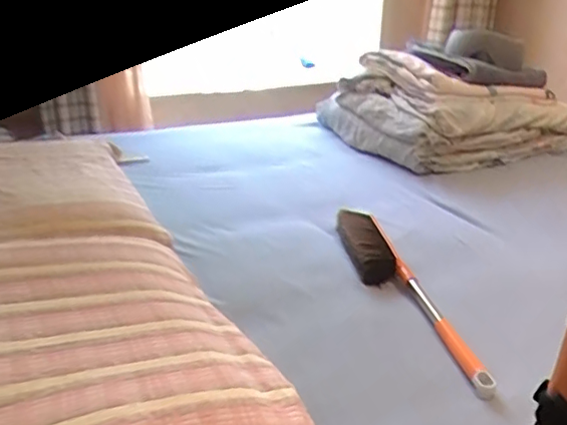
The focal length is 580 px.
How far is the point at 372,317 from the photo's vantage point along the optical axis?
1065 millimetres

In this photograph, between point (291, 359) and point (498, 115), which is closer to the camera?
point (291, 359)

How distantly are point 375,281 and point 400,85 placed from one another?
831mm

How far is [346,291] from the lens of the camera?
1.150 m

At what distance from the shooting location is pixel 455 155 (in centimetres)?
170.4

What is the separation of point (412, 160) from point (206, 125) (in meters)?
0.659

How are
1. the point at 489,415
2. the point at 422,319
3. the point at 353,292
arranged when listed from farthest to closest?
the point at 353,292
the point at 422,319
the point at 489,415

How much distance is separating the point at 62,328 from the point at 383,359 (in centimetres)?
49.5

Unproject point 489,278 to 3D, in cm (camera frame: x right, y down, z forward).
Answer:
(52.6, 16.8, 145.9)

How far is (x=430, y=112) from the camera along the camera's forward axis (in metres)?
1.673

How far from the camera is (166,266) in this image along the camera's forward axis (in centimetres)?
103.6

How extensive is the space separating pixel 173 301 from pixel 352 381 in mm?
306

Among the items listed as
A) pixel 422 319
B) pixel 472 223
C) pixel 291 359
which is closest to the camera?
pixel 291 359

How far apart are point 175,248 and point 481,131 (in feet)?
3.240

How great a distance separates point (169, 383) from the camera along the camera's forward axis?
2.271ft

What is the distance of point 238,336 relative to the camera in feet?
2.839

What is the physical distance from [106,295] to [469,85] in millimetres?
1287

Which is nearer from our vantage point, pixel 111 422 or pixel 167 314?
pixel 111 422

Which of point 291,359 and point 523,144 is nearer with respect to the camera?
point 291,359

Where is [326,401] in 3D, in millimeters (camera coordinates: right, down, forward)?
(63, 276, 840)

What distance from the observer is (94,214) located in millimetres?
1096

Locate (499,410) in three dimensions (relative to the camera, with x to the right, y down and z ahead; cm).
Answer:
(31.4, 28.8, 82.9)

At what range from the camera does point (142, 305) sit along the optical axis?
86.0 centimetres
